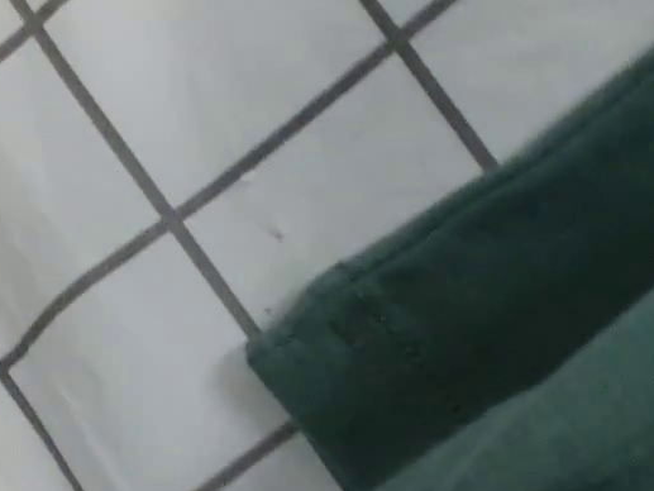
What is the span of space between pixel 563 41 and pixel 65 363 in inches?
3.84

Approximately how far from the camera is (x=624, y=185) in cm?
17.3

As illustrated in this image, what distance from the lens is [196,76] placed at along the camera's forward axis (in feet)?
0.624

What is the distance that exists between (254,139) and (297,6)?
2.2 cm

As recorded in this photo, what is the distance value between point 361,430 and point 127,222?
0.052 metres

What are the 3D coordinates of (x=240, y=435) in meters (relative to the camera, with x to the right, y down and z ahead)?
(-0.014, 0.032, 0.187)

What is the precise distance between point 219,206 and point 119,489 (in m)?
0.052

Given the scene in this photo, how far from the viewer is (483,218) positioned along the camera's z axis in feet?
0.586

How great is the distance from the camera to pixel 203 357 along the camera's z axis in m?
0.188

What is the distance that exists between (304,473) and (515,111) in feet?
0.219

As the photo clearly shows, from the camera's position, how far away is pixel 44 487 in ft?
0.662

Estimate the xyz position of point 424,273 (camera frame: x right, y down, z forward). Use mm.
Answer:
(15, 5, 181)

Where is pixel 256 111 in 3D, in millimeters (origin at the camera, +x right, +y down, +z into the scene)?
(-12, -22, 188)

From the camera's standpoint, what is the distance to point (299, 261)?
0.187m

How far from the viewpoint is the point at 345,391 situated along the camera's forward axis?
0.607 ft

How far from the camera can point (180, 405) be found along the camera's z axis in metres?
0.188

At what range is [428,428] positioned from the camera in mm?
183

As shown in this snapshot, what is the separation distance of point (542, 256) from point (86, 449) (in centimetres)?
8.5
